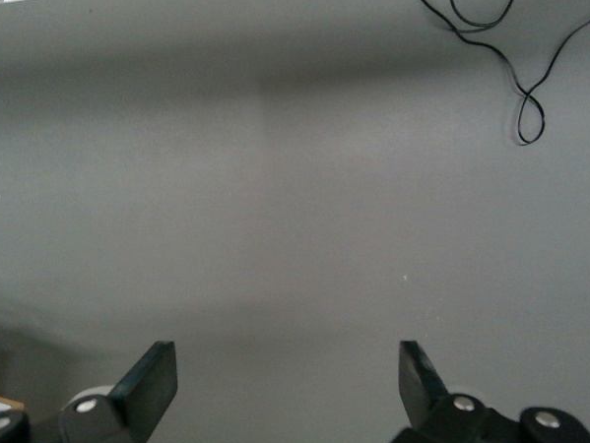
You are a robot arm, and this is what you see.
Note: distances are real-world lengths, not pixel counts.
- the spot at pixel [284, 437] distance from the spot at pixel [513, 38]: 738 millimetres
- the spot at pixel [284, 437] depth estimate: 651 millimetres
- shallower of the spot at pixel [94, 215] and the spot at pixel [515, 14]: the spot at pixel [515, 14]
- camera-to-spot at pixel [303, 2] distance: 577 millimetres
- distance from camera to the spot at pixel [449, 157]: 581 millimetres
- sensor-to-spot at pixel [356, 391] distance: 632 millimetres
- the spot at pixel [513, 38] depth value: 555 millimetres
